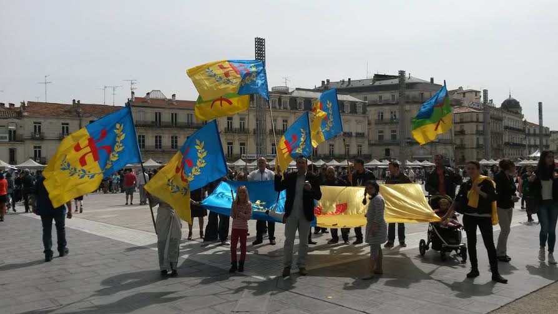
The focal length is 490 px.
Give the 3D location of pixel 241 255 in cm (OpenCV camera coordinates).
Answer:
(-63, 165, 830)

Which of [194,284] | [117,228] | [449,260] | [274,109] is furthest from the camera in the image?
[274,109]

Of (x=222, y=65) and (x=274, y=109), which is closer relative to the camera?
(x=222, y=65)

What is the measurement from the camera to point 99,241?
38.3 ft

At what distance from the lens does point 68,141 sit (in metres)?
7.66

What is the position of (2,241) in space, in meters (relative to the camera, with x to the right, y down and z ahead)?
(-6.75, 2.06, 12.06)

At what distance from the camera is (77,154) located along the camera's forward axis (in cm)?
762

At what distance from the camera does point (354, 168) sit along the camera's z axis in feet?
35.5

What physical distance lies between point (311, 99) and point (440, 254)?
63.4 meters

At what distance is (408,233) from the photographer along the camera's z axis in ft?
40.3

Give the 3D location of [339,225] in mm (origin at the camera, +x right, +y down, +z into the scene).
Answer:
(1124, 1268, 9133)

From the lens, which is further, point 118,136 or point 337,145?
point 337,145

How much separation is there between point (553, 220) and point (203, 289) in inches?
244

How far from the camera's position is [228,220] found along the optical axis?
11250 millimetres

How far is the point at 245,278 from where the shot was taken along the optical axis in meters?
7.80

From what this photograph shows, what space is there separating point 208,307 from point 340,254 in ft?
13.3

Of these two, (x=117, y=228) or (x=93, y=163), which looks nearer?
(x=93, y=163)

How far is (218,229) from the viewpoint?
1131 centimetres

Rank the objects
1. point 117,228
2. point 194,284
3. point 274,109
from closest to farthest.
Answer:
point 194,284 < point 117,228 < point 274,109

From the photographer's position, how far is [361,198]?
31.9 ft

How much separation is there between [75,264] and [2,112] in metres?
60.3

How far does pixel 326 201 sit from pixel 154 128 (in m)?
55.9

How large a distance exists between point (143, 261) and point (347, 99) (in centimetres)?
6781
